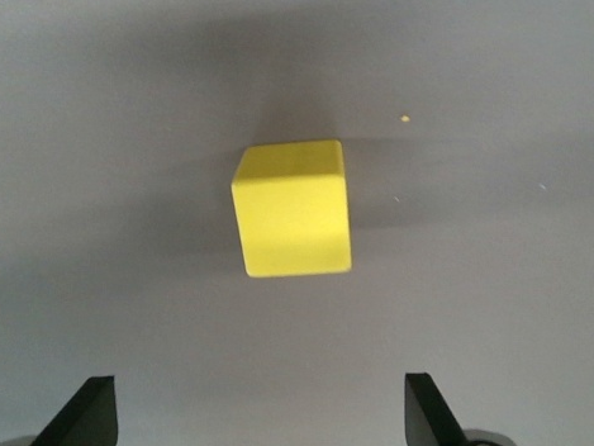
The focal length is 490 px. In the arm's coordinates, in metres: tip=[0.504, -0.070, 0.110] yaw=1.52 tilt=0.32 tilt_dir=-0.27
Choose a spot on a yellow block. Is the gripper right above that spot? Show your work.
Yellow block: at (288, 186)
Where the gripper would land: (279, 266)
Offset right in the image: about 0.004 m
Offset up in the image: about 0.041 m
Image right, in the arm's axes = (cos(yaw), sin(yaw)) = (cos(1.52), sin(1.52)) = (0.051, 0.999)
Image up, in the arm's axes = (-sin(yaw), cos(yaw)) = (-0.999, 0.051)
Move = offset right * image right + offset up * image up = 0.004 * (0.051, 0.999) + 0.041 * (-0.999, 0.051) = (-0.041, 0.006) m
Target = tip + move = (0.504, -0.070) + (-0.041, 0.006) = (0.463, -0.064) m
Length of the move = sqrt((-0.041)^2 + 0.006^2) = 0.041 m
Lined up (within 0.02 m)? 0.041 >= 0.02, so no
